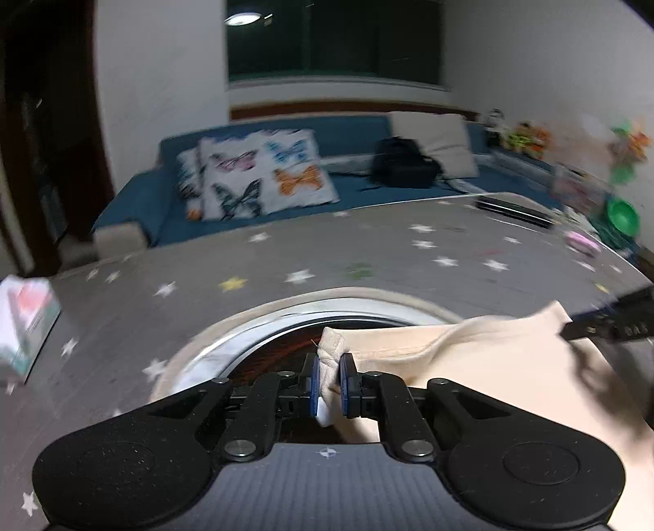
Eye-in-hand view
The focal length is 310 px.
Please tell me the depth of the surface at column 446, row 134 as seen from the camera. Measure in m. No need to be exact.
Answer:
It's about 1.74 metres away.
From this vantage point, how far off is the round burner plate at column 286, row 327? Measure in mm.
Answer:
Maybe 273 millimetres.
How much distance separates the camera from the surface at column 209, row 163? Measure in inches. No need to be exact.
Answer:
50 inches.
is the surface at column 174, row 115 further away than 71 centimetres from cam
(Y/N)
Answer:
Y
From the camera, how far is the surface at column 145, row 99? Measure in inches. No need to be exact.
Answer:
Around 49 inches.
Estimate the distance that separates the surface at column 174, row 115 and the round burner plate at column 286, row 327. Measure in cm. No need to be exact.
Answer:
It comes to 172 centimetres.
